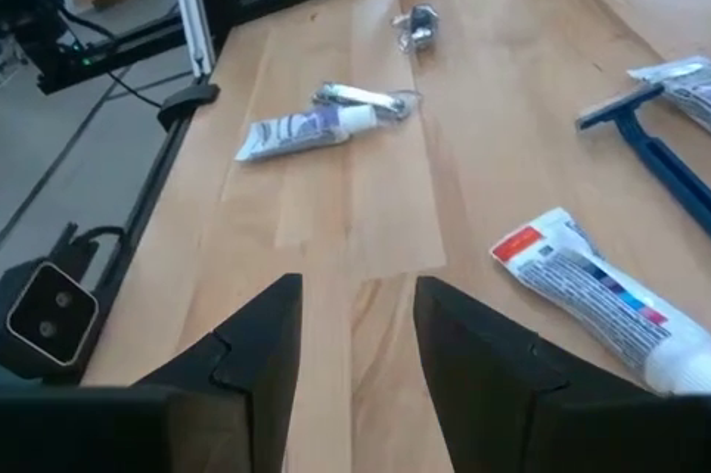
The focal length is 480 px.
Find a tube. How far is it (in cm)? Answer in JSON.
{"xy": [607, 296], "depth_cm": 16.4}
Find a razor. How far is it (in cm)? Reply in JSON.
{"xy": [688, 186], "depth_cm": 19.8}
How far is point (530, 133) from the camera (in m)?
0.26
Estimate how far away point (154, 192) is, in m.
0.36
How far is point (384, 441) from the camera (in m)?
0.17
